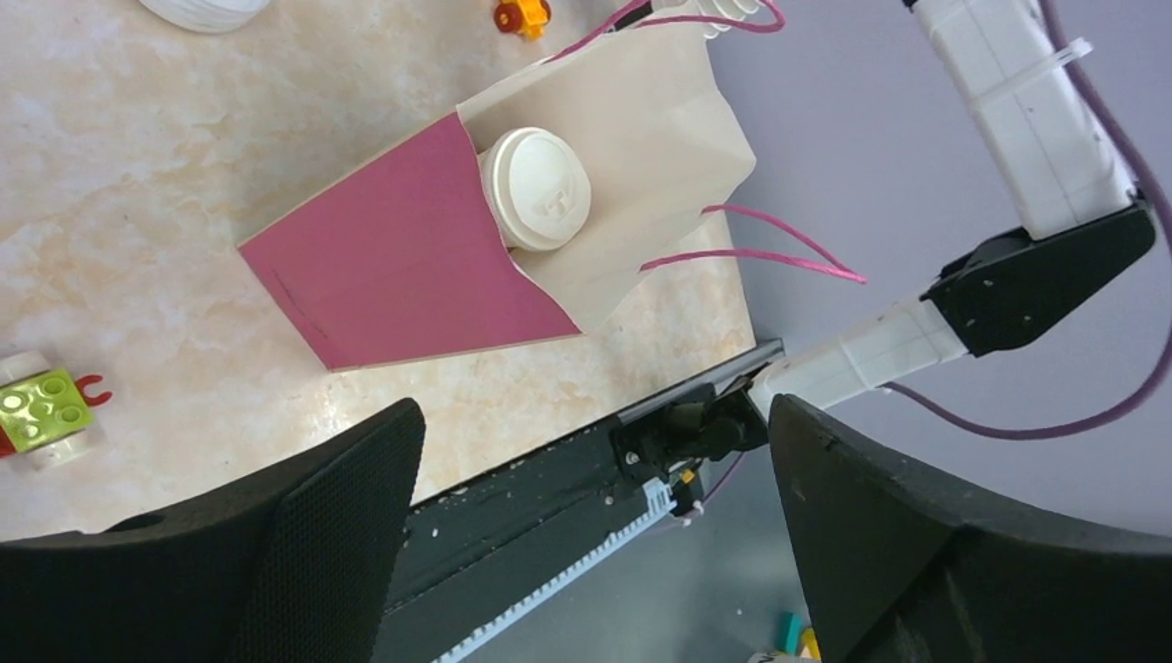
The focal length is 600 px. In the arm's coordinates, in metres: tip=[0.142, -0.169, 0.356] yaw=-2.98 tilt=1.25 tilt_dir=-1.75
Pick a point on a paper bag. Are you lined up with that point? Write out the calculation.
Paper bag: at (393, 276)
Going straight down, the gripper lands at: (226, 449)
Offset right in the picture ≈ 0.027 m
Offset up in the picture ≈ 0.084 m
Picture right, in the arm's axes = (cos(yaw), sin(yaw)) = (cos(-2.98), sin(-2.98)) = (-0.987, -0.161)
Picture up, in the arm's axes = (-sin(yaw), cos(yaw)) = (0.161, -0.987)
Move = offset right × picture right + offset up × picture up = 0.027 × (-0.987, -0.161) + 0.084 × (0.161, -0.987) = (-0.013, -0.087) m
Goal = tip + move = (0.142, -0.169) + (-0.013, -0.087) = (0.129, -0.256) m
Length of the move = √((-0.013)² + (-0.087)²) = 0.088 m
Lined up (within 0.02 m)? 0.088 ≥ 0.02, so no
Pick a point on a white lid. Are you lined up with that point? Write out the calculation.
White lid: at (539, 183)
Going straight down, the gripper lands at: (226, 449)
Offset right in the picture ≈ 0.139 m
Offset up in the picture ≈ 0.186 m
Picture right, in the arm's axes = (cos(yaw), sin(yaw)) = (cos(-2.98), sin(-2.98)) = (-0.987, -0.161)
Picture up, in the arm's axes = (-sin(yaw), cos(yaw)) = (0.161, -0.987)
Move = offset right × picture right + offset up × picture up = 0.139 × (-0.987, -0.161) + 0.186 × (0.161, -0.987) = (-0.107, -0.206) m
Goal = tip + move = (0.142, -0.169) + (-0.107, -0.206) = (0.035, -0.375) m
Length of the move = √((-0.107)² + (-0.206)²) = 0.232 m
Lined up (within 0.02 m)? 0.232 ≥ 0.02, so no
